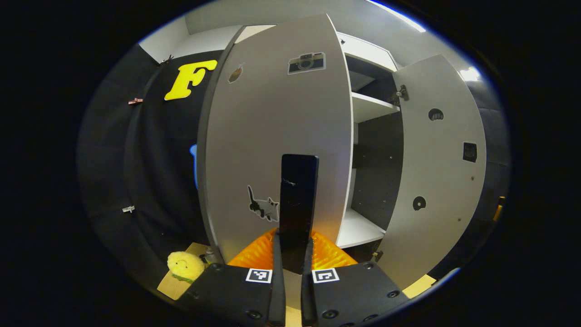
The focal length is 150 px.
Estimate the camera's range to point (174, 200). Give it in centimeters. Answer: It's about 54.4 cm away.
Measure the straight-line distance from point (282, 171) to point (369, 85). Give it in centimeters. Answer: I'd say 57.8 cm.
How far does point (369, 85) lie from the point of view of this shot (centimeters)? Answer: It's roughly 42.7 cm from the lens.
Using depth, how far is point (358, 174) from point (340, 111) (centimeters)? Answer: Roughly 50.6 cm.
